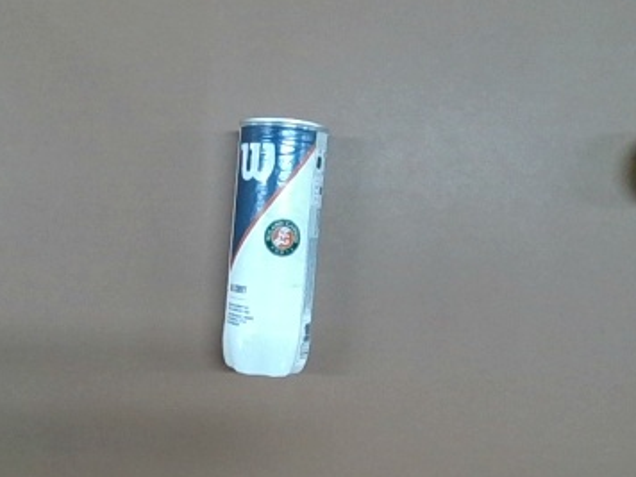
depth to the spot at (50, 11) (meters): 0.622
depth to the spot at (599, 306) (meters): 0.631
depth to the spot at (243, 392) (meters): 0.631
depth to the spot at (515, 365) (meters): 0.632
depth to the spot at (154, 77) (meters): 0.625
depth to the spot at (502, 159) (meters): 0.629
